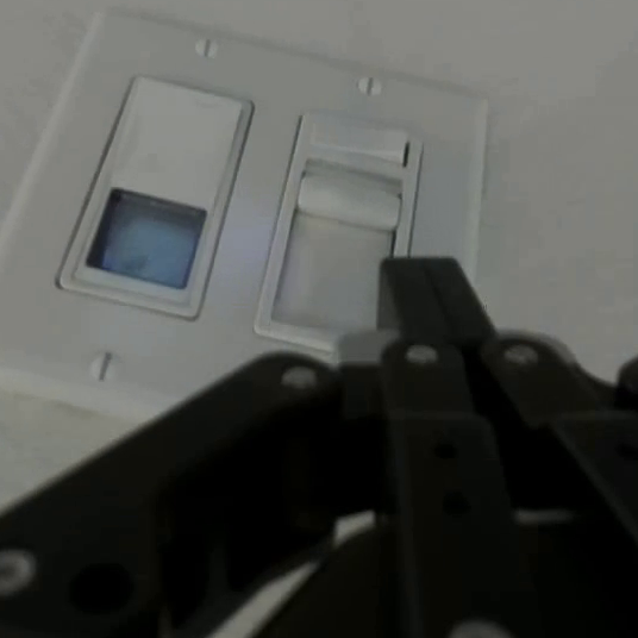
Prompt: What's the actual width across the white plastic slide switch at <154, 210> (m)? Answer in JSON.
Response: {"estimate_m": 0.033}

Prompt: The white plastic slide switch at <154, 210> is how far from the camera (m)? Answer in JSON.
Response: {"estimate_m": 0.214}

Prompt: Camera distance of the white rectangular wall plate at <249, 164> (m)? Answer in JSON.
Response: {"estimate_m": 0.224}

